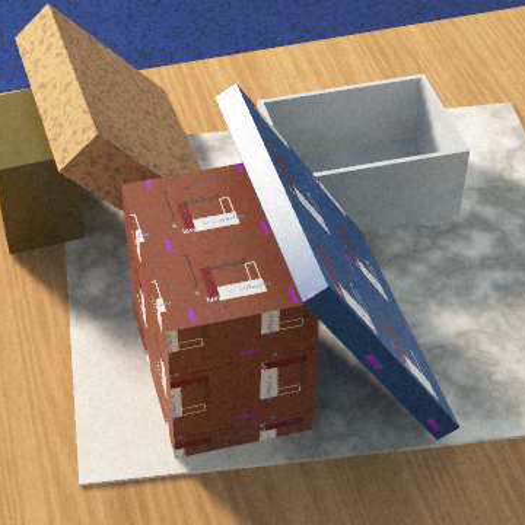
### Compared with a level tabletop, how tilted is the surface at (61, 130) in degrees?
40°

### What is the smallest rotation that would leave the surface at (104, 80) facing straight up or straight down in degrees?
50°

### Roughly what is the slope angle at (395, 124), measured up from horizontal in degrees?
90°

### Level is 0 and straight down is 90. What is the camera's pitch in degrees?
45°

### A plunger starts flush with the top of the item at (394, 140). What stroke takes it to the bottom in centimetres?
5 centimetres

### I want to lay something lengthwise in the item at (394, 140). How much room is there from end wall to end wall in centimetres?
11 centimetres

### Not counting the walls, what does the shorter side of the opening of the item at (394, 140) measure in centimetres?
8 centimetres

